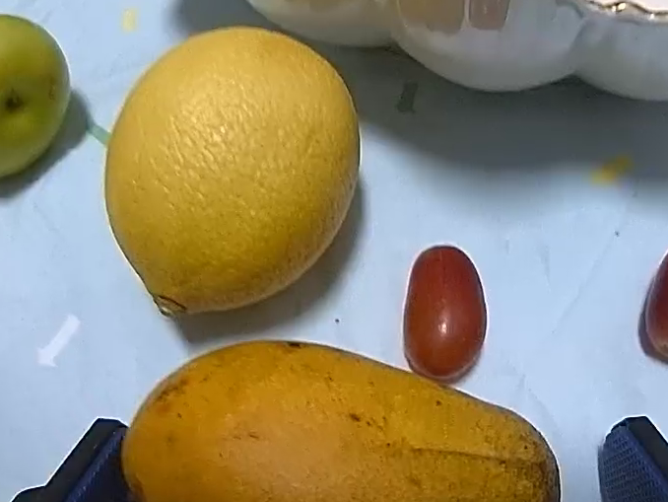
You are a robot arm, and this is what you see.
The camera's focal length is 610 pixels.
<question>Moving sideways at a steady speed, the yellow citrus would exit the picture slowest by heading which way, right or left?</question>
<answer>right</answer>
<question>If I add a logo on one half, which half makes it overlap the part of the scalloped white bowl seen at (510, 7), left or right?</question>
<answer>right</answer>
<question>Poking the scalloped white bowl seen at (510, 7) so it moves toward the image's vertical centre line: right or left side?</question>
<answer>right</answer>
<question>Compared with the right side of the image, does the left side show more or less of the yellow citrus?</question>
<answer>more</answer>
